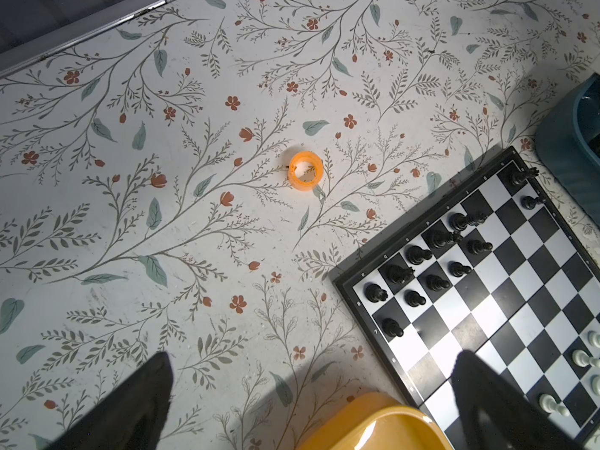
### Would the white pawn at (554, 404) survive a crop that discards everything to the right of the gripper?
no

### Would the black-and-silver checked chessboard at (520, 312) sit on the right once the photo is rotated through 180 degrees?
no

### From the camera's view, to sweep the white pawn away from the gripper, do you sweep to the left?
no

